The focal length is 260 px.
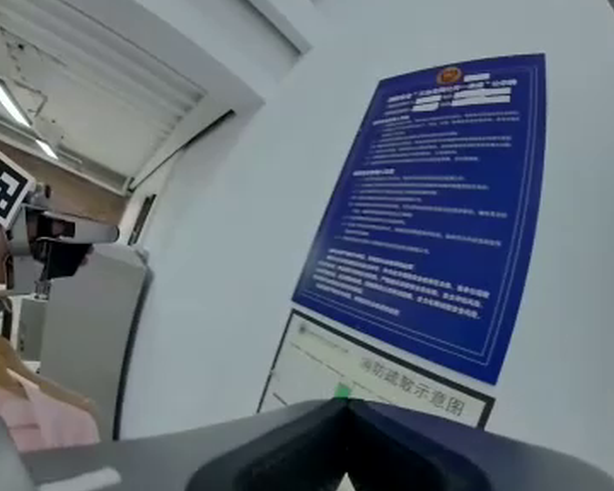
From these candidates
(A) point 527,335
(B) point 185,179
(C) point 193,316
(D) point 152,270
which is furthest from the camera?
(B) point 185,179

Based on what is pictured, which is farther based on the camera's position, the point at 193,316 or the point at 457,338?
the point at 193,316

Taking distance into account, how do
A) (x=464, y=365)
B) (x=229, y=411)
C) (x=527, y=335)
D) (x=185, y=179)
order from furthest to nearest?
(x=185, y=179)
(x=229, y=411)
(x=464, y=365)
(x=527, y=335)

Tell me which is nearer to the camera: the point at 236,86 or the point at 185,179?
the point at 236,86

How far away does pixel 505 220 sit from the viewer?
21.5 cm

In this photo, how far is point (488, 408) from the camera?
0.165 meters

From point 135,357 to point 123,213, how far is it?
570.1cm

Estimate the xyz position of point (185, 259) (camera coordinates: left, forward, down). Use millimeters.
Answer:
(435, 907, 45)

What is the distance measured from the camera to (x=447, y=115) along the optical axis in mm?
315

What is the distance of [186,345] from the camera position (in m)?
0.652

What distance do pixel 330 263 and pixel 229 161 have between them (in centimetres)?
74.4

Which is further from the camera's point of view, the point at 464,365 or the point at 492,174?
the point at 492,174

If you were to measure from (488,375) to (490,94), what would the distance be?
1.175 ft

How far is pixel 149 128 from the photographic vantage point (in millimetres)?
2367

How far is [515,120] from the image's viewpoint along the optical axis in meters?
0.239

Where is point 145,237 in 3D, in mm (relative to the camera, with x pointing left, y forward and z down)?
(1205, 1849, -76)

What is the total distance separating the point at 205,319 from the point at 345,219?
0.442 meters

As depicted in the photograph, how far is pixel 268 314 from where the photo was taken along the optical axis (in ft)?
1.417

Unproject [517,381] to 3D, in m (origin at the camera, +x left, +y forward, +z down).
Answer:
(-0.179, 0.157, 0.116)

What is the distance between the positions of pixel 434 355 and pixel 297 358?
0.648 ft

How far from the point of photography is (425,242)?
0.271 m

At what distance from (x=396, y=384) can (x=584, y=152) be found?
1.071ft

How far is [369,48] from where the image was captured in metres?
0.575
